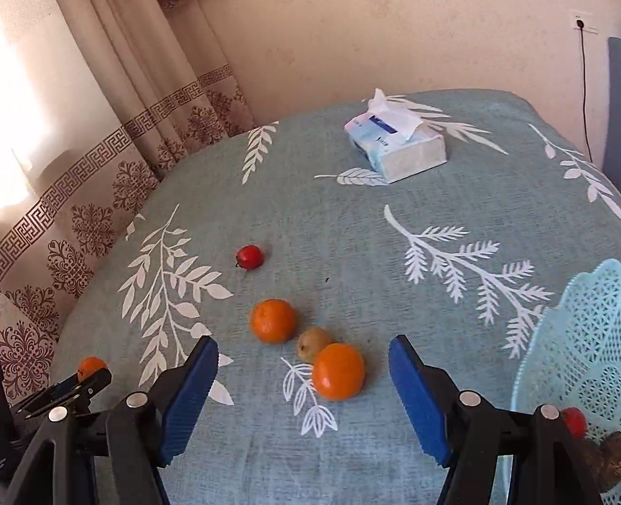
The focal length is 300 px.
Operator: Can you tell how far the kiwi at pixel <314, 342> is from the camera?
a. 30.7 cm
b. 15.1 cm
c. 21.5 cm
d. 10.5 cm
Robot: c
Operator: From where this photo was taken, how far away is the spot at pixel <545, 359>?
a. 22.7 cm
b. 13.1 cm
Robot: b
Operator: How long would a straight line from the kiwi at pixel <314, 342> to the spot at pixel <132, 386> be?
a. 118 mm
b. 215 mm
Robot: b
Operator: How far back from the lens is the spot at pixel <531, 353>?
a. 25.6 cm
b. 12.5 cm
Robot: b
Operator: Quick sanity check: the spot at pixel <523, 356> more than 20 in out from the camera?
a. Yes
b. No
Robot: b
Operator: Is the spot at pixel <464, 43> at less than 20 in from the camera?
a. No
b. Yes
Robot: a
